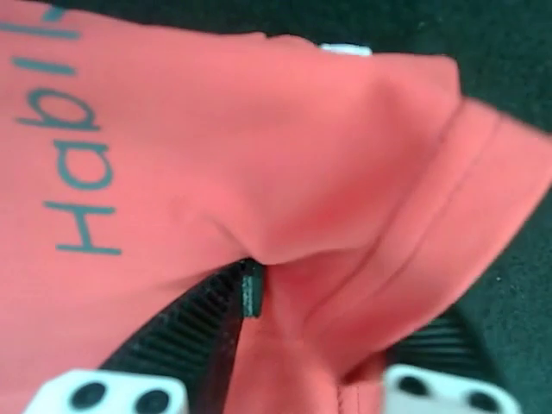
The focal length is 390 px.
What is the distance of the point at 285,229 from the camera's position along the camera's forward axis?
0.397 ft

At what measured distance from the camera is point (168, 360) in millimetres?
89
